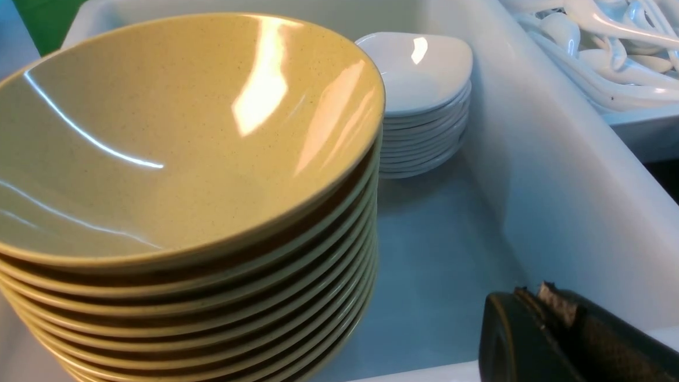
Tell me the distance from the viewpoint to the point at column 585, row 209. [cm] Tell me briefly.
The depth is 33.5 cm.

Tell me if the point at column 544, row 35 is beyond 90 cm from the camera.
no

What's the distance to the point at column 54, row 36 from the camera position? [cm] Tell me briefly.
64.7 cm or so.

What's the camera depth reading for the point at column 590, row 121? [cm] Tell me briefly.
I'd estimate 34.2 cm.

